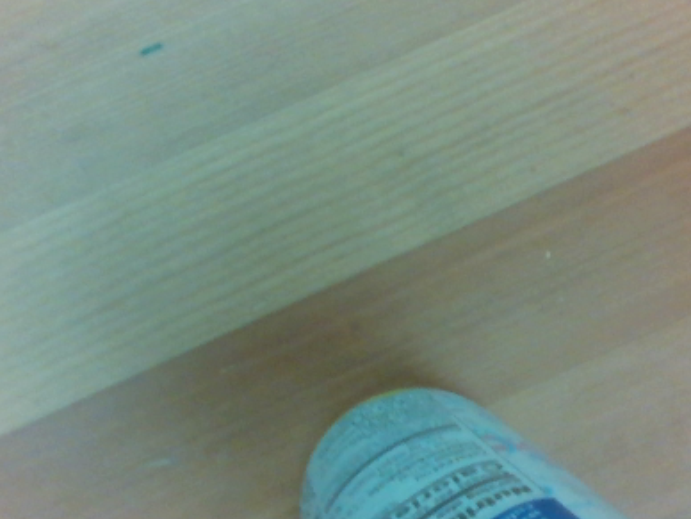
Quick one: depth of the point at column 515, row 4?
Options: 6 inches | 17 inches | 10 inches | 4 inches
10 inches
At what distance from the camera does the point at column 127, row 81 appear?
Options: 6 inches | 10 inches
10 inches
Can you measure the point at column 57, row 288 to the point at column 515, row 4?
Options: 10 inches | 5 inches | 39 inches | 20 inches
5 inches
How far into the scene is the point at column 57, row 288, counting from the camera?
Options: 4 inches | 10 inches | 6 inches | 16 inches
10 inches
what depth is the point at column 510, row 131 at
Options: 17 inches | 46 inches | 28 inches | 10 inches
10 inches
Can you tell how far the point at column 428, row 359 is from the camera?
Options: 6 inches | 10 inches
10 inches
